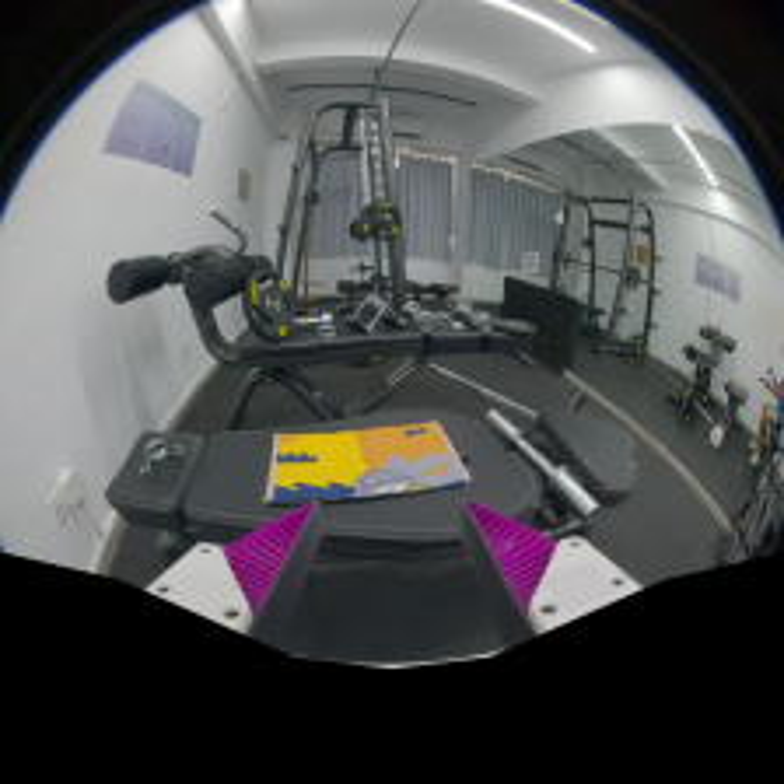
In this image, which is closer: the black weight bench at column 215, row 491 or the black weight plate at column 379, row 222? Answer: The black weight bench.
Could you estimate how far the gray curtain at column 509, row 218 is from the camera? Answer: 457.6 cm.
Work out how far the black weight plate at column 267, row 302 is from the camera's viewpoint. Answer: 96.1 cm.
